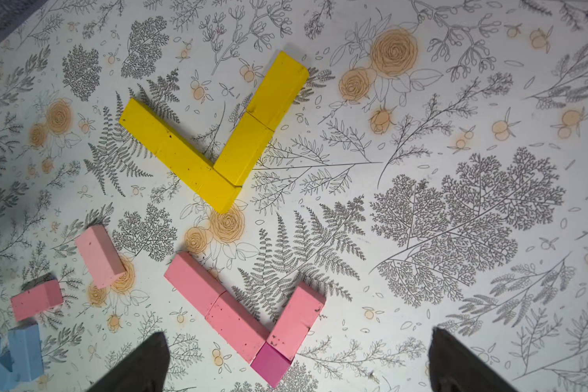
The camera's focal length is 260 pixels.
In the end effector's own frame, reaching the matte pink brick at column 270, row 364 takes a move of 3 centimeters left, 16 centimeters down and 9 centimeters forward.
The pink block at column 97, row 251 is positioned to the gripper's left.
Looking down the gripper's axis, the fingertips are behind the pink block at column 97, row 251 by 17 centimeters.
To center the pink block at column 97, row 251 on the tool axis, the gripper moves 23 centimeters left and 10 centimeters down.
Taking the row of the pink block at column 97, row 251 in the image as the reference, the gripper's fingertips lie below it.
